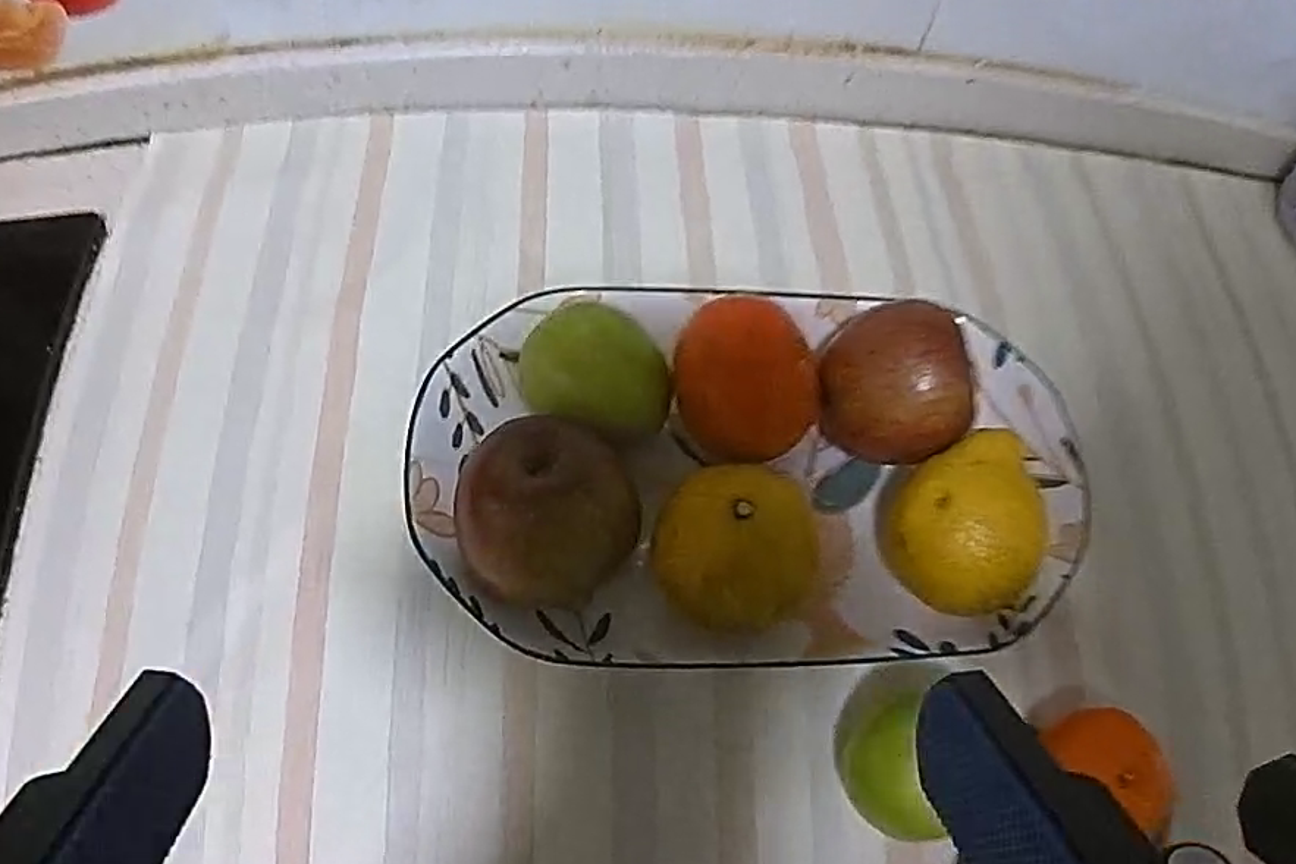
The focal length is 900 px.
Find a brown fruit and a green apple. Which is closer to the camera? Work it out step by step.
Brown fruit: pixel (898, 392), depth ≈ 31.5 cm
Green apple: pixel (874, 742), depth ≈ 27.9 cm
Comparison: 27.9 < 31.5
Closer to the camera: green apple
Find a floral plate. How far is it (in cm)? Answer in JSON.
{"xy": [865, 616], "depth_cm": 32.4}
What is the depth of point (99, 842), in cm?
7.7
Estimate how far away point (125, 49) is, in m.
0.421
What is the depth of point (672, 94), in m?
0.451
